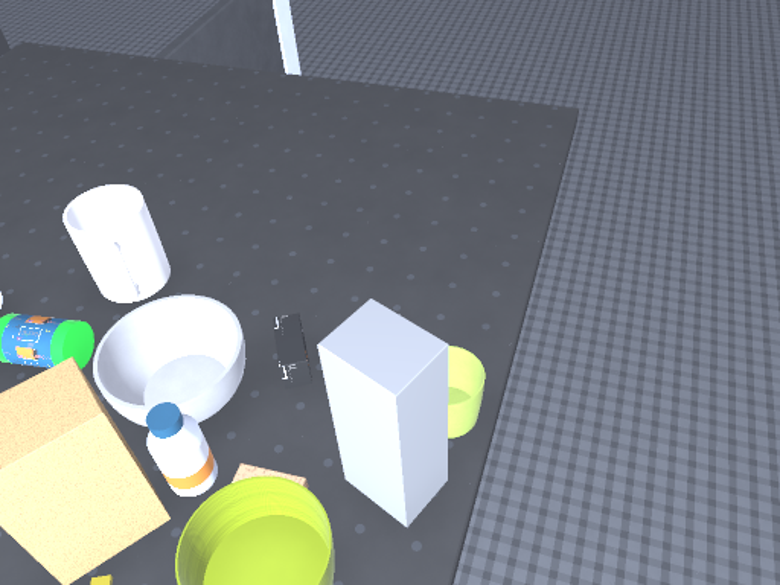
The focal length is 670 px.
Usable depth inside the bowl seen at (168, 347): 7 centimeters
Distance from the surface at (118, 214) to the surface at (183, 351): 22 centimeters
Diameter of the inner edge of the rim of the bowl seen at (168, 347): 14 centimeters
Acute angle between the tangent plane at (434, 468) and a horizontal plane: 90 deg
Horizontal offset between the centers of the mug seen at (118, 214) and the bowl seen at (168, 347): 21 centimeters
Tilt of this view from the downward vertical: 44 deg
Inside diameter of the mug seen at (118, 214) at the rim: 8 centimeters
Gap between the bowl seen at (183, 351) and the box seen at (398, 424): 14 centimeters
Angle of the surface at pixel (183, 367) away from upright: 90 deg
